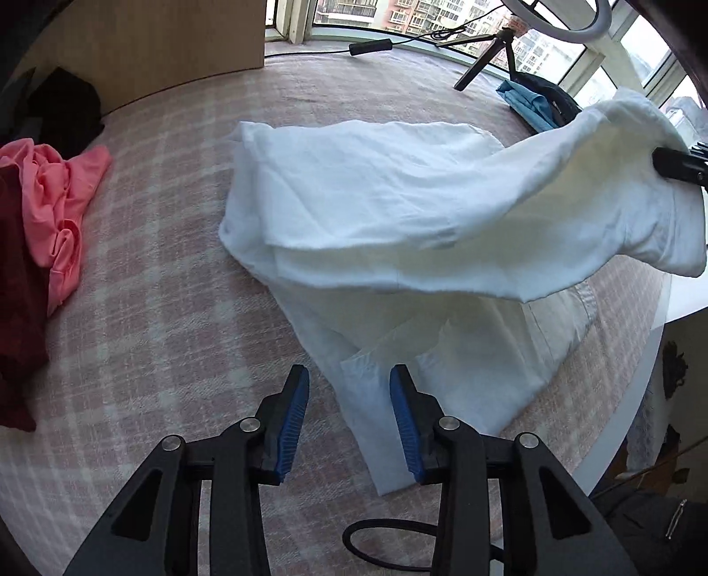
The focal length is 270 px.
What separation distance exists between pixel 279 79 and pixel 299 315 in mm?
293

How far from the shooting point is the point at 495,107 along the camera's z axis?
336 millimetres

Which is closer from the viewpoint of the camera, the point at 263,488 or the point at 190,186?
the point at 263,488

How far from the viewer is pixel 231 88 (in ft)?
0.710

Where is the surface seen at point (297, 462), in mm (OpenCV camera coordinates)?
(-28, 86, 125)

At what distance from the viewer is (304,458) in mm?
126

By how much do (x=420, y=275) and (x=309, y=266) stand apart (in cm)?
4.8

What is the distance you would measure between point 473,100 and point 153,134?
451 mm

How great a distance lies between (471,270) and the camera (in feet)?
0.386

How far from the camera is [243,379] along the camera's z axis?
0.133 meters

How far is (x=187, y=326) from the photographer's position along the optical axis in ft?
0.444

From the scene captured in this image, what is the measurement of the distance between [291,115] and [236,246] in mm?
165

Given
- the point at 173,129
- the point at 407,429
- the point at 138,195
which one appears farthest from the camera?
the point at 173,129

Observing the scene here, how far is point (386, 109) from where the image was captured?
245mm

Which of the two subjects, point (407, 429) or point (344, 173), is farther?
point (344, 173)

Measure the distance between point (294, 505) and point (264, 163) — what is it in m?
0.182

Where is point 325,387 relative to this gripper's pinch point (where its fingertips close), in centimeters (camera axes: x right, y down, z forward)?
(-1.3, 1.2, 1.1)

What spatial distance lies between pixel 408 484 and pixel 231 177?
0.775 ft

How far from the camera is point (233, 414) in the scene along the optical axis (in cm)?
12.6

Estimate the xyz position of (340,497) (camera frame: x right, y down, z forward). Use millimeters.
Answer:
(-5, 109, 122)

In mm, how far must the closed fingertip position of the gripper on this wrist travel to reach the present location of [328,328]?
24

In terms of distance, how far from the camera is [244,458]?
60mm

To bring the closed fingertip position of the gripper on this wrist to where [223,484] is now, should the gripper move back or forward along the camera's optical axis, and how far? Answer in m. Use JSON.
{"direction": "back", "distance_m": 0.081}

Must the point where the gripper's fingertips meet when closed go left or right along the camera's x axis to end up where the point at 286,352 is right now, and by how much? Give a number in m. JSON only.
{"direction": "left", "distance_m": 0.034}

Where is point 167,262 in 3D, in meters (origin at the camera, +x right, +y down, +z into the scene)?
(-0.116, -0.024, 0.144)

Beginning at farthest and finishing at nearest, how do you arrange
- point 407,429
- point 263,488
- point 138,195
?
point 138,195 > point 263,488 > point 407,429

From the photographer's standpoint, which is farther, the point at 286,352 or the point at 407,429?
the point at 286,352
